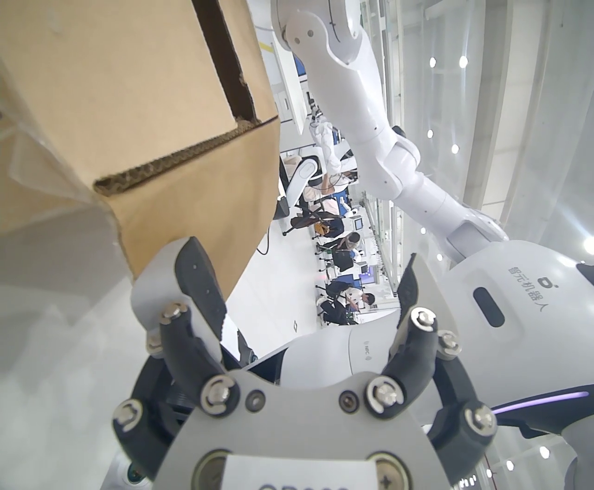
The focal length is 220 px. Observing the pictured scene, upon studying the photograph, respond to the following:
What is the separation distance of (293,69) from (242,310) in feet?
6.234

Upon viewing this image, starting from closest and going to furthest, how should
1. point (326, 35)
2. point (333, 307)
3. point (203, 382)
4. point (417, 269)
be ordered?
point (203, 382) → point (417, 269) → point (326, 35) → point (333, 307)

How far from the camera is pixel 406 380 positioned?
6.3 cm

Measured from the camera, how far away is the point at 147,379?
0.073 meters

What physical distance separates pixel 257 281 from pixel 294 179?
40.16 inches

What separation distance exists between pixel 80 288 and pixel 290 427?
0.701ft

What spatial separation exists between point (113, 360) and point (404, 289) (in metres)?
0.233

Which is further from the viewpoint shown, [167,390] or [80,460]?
[80,460]

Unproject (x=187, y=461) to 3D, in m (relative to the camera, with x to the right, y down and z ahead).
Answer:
(-0.027, 0.051, 0.049)

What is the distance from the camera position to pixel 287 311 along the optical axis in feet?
8.927

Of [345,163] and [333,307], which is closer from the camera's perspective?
[345,163]

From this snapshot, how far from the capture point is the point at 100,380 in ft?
0.533

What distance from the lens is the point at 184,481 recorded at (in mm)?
45

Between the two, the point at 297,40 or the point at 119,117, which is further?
the point at 297,40

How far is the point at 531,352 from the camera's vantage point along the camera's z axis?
0.260 m

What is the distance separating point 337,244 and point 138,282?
4.485 meters

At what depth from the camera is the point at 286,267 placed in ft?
9.886

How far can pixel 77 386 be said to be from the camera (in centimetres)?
14.7

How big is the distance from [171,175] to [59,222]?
0.161 meters

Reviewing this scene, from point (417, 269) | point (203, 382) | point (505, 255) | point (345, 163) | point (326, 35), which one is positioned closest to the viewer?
point (203, 382)

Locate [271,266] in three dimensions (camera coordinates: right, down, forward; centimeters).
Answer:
(-35.4, 24.5, 253.4)

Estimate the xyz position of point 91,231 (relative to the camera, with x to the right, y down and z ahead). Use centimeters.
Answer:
(-19.6, -1.2, 19.5)

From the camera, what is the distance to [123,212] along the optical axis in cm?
7.5
